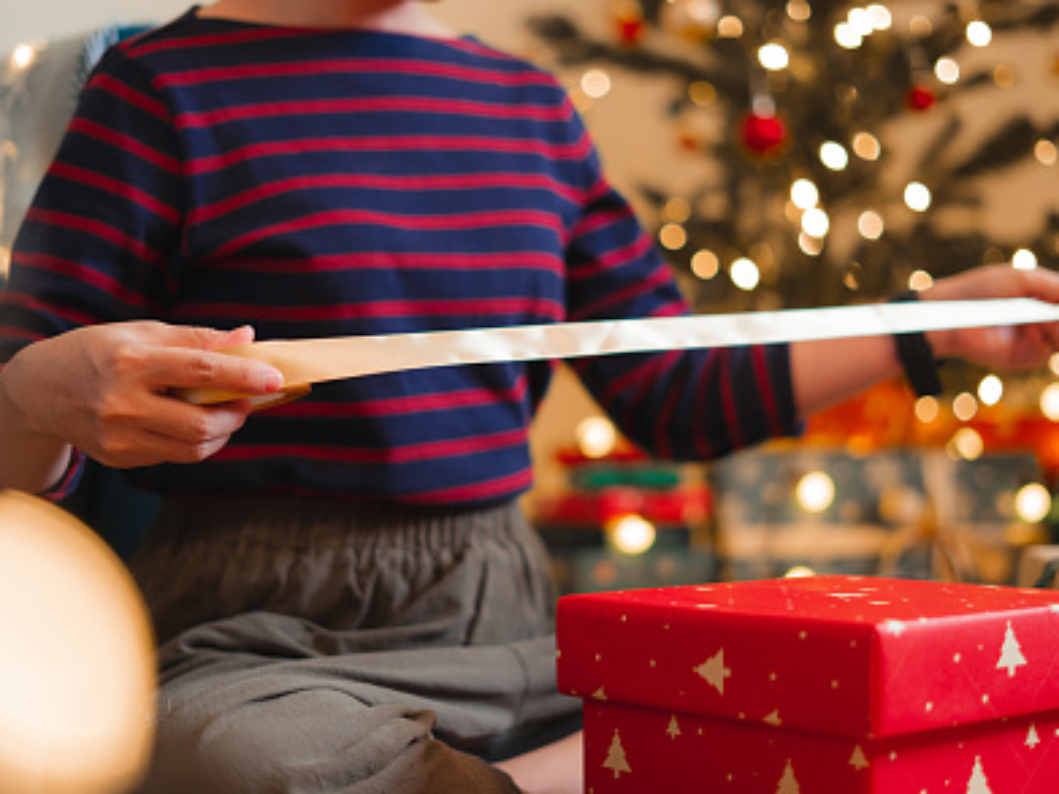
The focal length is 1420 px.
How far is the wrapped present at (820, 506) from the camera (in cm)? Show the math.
Edge pixels: (714, 515), (932, 514)
Real size ≈ 34.5 cm
Size in pixels = √((932 − 714)² + (515 − 514)²) = 218 px
Depth = focal length × real size / size in pixels = 1420 × 34.5 / 218 = 224.7 cm
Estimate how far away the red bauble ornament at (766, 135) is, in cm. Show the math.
Edge pixels: (740, 135), (787, 135)
Real size ≈ 6.9 cm
Size in pixels = 787 − 740 = 47 px
Depth = focal length × real size / size in pixels = 1420 × 6.9 / 47 = 208.5 cm
